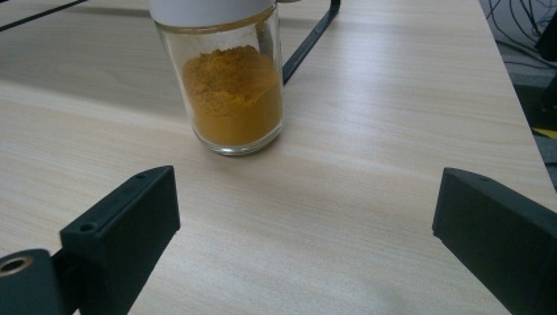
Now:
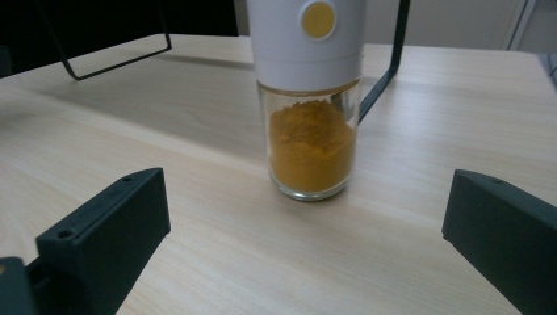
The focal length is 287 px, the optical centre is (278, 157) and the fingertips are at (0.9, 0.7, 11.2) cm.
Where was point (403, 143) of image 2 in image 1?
[341, 86]
